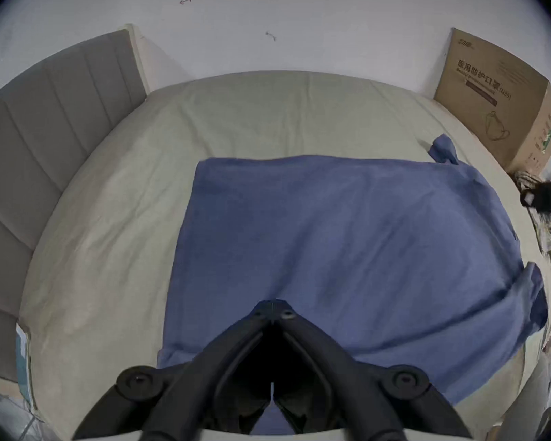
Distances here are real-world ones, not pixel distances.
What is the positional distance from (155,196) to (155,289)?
0.14 metres

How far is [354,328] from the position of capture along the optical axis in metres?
0.16

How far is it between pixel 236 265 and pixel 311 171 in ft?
0.56

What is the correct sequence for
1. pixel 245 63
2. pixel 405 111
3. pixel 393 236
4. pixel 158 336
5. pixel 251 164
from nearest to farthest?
1. pixel 158 336
2. pixel 393 236
3. pixel 251 164
4. pixel 405 111
5. pixel 245 63

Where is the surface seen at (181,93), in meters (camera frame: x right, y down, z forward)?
(-0.330, -0.454, 0.543)

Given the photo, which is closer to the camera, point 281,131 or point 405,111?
point 281,131

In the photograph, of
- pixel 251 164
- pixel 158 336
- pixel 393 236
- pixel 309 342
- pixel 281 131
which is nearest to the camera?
pixel 309 342

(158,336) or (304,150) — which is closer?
(158,336)

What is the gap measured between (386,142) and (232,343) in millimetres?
423

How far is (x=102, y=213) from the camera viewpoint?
0.24 meters

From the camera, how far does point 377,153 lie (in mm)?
311

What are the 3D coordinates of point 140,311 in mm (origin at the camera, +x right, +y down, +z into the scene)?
(-144, 98, 159)

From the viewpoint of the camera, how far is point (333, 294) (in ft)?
0.58

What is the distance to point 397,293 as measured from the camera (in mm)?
173

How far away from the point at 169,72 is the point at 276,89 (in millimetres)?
562

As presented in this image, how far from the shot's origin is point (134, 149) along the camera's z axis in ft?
1.11

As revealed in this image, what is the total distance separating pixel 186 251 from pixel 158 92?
2.689ft

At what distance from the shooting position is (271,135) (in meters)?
0.33

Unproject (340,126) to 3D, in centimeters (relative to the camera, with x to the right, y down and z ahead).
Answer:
(13.5, -19.5, 36.1)

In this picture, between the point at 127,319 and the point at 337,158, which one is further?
the point at 337,158

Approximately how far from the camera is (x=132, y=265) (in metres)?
0.19

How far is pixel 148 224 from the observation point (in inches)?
8.74

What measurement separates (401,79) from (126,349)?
50.32 inches
